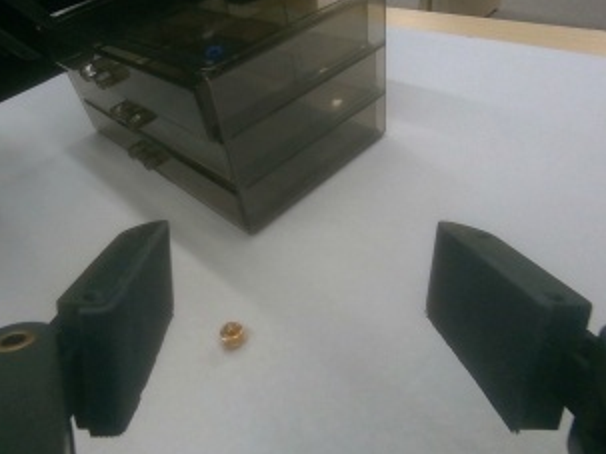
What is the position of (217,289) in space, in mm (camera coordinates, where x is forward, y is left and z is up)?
(241, 49, -35)

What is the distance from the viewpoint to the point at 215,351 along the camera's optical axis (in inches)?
8.39

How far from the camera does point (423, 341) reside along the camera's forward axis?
0.21 m

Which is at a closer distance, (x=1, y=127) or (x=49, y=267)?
(x=49, y=267)

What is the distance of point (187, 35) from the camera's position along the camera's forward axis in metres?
0.38

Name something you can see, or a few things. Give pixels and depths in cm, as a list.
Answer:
- nut [233,335]: 21.5 cm

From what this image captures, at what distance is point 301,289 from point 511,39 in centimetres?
35.0

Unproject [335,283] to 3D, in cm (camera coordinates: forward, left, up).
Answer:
(23.4, -1.6, -3.0)

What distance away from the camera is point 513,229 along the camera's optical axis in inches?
9.77

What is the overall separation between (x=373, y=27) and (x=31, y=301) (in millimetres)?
265

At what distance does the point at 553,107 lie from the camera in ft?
1.06

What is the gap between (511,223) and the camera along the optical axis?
0.25m

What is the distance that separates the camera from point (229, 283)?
0.24 metres

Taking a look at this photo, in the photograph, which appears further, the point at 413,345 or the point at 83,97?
the point at 83,97

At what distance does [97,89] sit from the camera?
318mm

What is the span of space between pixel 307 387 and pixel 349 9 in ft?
0.65

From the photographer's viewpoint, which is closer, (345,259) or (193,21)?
(345,259)
